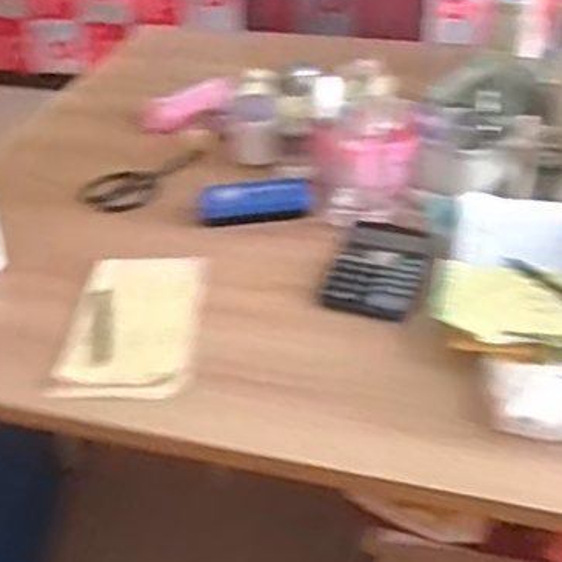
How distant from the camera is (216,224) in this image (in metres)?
1.255

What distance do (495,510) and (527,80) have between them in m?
0.626

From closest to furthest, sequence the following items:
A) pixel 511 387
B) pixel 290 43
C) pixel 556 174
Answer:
pixel 511 387
pixel 556 174
pixel 290 43

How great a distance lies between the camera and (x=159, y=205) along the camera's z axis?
128.6 centimetres

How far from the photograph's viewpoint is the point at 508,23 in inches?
60.69

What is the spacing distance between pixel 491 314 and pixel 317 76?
451mm

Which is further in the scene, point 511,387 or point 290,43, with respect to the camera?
point 290,43

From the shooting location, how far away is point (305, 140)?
128.7 centimetres

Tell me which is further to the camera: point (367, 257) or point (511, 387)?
point (367, 257)

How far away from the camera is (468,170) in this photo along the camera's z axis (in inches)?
47.69

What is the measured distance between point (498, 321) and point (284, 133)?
48.0 cm

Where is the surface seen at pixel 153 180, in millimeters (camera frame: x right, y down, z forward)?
(-195, -154, 1358)

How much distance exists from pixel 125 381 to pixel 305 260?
274 millimetres

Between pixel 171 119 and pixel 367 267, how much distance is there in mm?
508

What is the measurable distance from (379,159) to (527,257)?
0.266 m

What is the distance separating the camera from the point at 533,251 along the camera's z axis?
105.0 cm

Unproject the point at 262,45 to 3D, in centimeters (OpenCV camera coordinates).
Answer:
(-3.7, -47.3, 175.2)

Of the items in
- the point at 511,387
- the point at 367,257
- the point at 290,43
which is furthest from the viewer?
the point at 290,43

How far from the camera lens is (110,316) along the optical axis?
1074 mm

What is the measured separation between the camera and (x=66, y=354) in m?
1.014

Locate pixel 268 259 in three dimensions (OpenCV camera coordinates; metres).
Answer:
(-0.015, -0.029, 1.127)

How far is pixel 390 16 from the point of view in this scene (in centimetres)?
263.9
